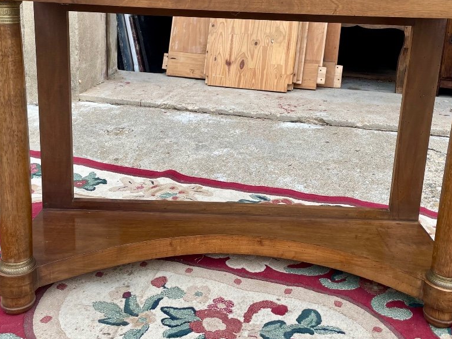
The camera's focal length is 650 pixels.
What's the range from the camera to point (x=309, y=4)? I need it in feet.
4.1 feet
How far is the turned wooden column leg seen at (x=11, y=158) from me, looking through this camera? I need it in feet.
4.4 feet
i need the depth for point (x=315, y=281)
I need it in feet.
5.1 feet
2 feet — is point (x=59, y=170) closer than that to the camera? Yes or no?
No
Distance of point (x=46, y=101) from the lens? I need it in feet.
5.4 feet
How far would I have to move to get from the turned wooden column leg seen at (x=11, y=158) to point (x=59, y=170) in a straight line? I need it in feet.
1.2 feet
